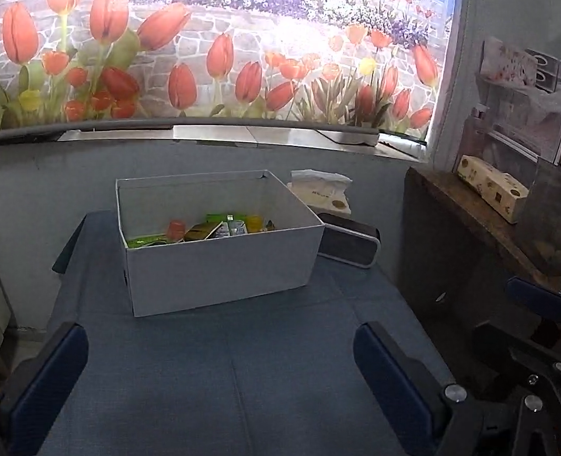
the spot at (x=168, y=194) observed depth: 21.5 inches
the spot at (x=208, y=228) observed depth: 22.2 inches
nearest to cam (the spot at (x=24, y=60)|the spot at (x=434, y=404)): The spot at (x=434, y=404)
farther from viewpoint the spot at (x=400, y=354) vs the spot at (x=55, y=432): The spot at (x=55, y=432)
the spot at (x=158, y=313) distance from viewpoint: 16.5 inches
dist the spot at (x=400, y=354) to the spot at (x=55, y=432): 14.0 inches
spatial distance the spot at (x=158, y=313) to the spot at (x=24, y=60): 22.4 inches
